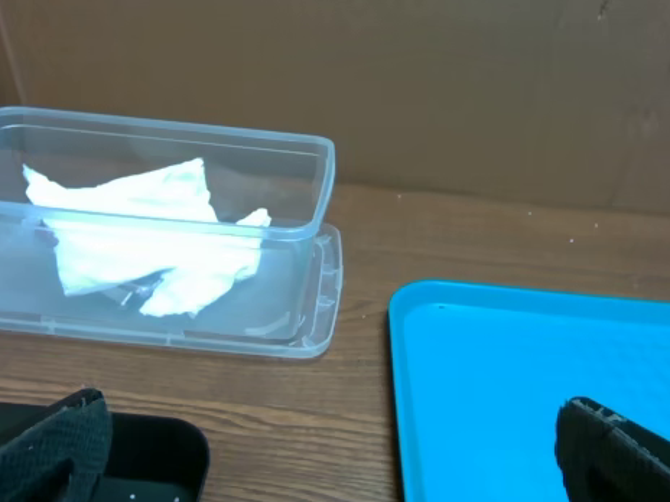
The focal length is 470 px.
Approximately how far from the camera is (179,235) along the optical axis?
285 millimetres

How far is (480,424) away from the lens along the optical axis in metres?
0.296

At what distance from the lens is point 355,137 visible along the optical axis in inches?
23.28

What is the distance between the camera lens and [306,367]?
330 millimetres

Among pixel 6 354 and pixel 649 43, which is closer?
pixel 6 354

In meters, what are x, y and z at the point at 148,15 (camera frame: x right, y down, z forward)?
(-0.216, -0.273, 0.538)

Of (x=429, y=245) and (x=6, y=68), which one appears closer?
(x=429, y=245)

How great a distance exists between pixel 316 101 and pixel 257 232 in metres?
0.341

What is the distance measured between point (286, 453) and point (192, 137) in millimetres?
286

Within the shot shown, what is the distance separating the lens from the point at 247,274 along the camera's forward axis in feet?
1.013

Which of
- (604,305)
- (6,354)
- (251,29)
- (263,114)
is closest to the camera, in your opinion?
(6,354)

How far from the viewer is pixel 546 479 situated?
266mm

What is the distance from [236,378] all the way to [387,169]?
376 millimetres

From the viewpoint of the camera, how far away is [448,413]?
302 millimetres

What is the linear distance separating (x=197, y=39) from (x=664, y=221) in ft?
2.046

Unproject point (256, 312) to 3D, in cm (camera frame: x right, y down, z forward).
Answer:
(-5.5, 4.3, 33.1)

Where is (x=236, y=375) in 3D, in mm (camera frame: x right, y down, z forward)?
(-67, 84, 316)

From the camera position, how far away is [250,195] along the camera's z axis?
46.1 cm

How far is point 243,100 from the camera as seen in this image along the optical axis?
0.578m

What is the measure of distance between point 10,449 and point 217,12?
0.557m

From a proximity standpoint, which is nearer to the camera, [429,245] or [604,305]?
[604,305]

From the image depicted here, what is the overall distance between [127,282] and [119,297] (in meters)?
0.014

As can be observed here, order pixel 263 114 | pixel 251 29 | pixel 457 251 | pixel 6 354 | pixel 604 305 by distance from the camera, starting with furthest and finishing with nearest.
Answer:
pixel 263 114, pixel 251 29, pixel 457 251, pixel 604 305, pixel 6 354
